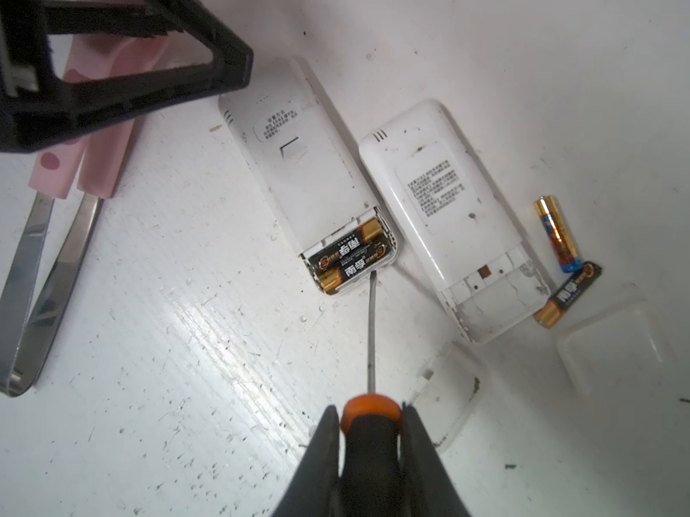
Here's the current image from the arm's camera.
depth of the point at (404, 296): 16.9 centimeters
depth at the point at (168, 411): 18.0 centimeters
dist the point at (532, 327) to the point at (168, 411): 21.6 centimeters
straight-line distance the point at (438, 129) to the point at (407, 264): 7.3 centimeters
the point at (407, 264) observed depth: 17.0 centimeters
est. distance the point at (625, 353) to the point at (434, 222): 12.9 centimeters
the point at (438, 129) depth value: 15.7 centimeters
